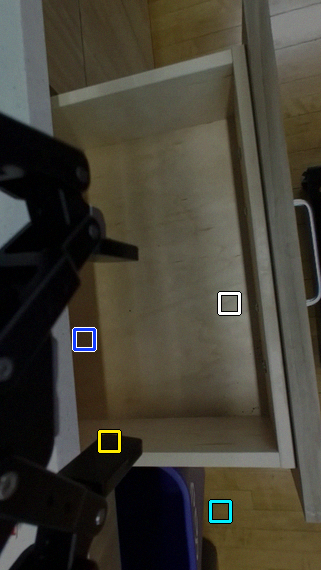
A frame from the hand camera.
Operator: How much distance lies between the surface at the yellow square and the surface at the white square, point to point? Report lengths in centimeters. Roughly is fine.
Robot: 25 cm
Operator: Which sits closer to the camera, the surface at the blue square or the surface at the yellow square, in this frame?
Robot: the surface at the yellow square
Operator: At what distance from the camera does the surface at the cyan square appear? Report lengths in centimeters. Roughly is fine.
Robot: 104 cm
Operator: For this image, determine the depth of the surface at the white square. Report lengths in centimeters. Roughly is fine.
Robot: 37 cm
